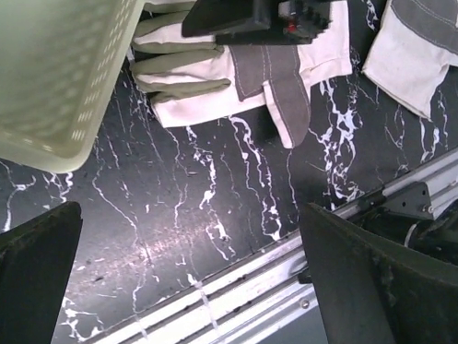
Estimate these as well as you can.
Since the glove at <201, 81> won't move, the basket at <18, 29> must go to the right in the image to meet it.
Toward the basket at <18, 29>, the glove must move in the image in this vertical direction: up.
